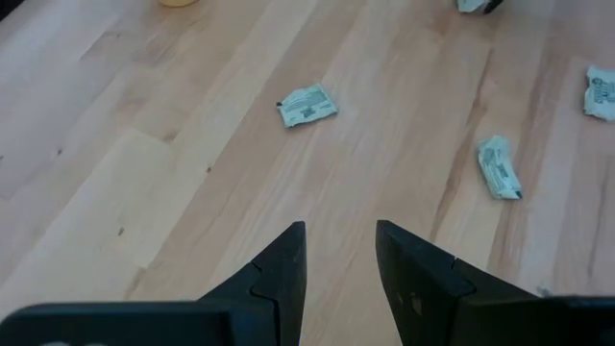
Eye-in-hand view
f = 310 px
Operator: Would lining up on the green-and-white packet near (x=494, y=148) mean heading right? Write 1 for yes and 0 for no.
Robot: 1
Operator: How far forward along the tool axis does the green-and-white packet near (x=494, y=148) sit relative to the gripper's fingertips? Give it in cm.
Robot: 16.3
